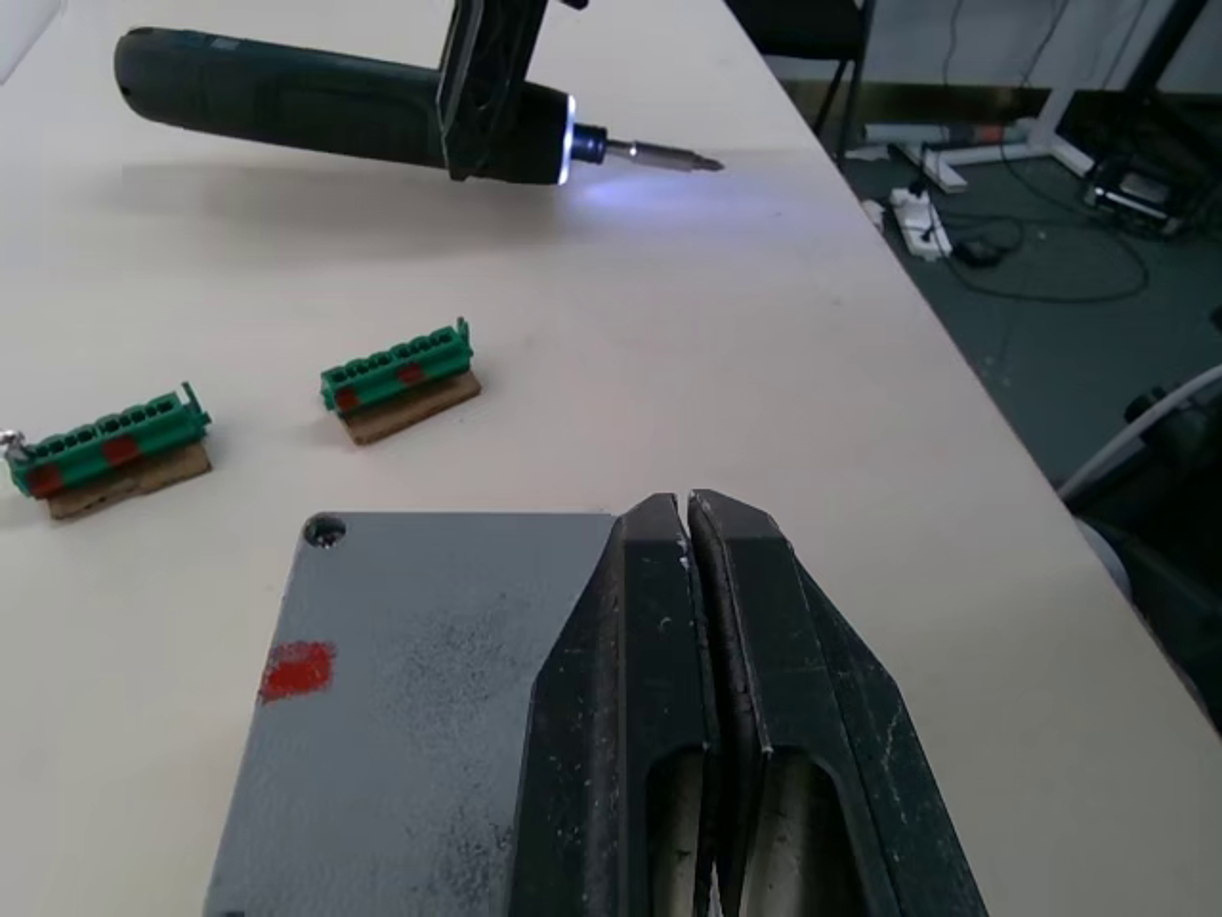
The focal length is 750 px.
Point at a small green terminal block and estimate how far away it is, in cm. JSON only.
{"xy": [367, 381], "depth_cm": 21.8}
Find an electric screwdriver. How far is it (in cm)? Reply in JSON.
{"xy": [214, 85], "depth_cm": 27.3}
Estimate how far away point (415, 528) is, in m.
0.138
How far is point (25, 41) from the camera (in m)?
0.391
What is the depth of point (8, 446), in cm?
19.0
